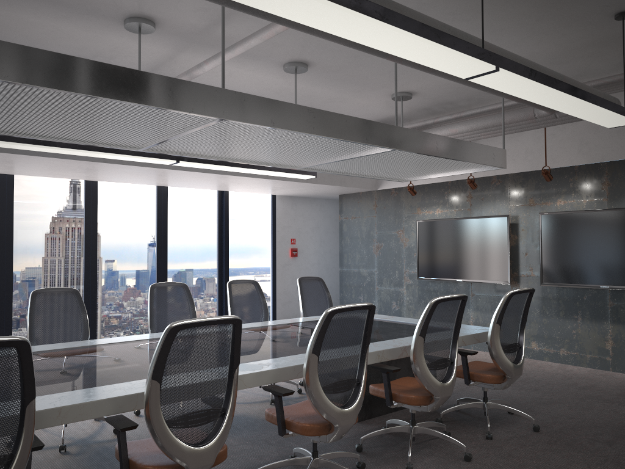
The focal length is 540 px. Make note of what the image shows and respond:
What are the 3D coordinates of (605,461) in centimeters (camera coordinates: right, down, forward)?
(203, 157, 375)

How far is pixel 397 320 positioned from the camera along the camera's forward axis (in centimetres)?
559

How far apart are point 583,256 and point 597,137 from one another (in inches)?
58.3

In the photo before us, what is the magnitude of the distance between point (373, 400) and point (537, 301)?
357 centimetres

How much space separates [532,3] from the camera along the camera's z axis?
13.6 ft

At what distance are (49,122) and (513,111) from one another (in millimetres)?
4386

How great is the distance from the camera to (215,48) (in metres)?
5.02

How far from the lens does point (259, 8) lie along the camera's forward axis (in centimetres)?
220

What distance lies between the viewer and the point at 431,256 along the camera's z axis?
8449mm

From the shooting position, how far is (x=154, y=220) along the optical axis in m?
8.93

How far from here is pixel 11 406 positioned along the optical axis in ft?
7.02

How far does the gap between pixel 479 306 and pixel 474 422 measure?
3508mm

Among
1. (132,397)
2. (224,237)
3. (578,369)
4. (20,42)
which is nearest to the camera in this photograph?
(132,397)

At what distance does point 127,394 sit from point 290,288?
7.86m

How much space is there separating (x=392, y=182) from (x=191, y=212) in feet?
11.4

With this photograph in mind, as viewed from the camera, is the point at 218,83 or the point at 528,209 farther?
the point at 528,209

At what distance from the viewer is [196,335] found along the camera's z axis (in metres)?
2.58

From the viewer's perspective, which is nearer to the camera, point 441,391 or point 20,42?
point 441,391

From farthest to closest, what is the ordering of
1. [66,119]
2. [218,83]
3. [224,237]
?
[224,237]
[218,83]
[66,119]

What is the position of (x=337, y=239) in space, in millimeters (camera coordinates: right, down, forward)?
(534, 109, 11417)

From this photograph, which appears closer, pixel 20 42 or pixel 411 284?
pixel 20 42

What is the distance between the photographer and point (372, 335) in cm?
461

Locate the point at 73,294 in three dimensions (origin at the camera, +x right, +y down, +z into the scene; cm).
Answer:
(-208, 52, 472)
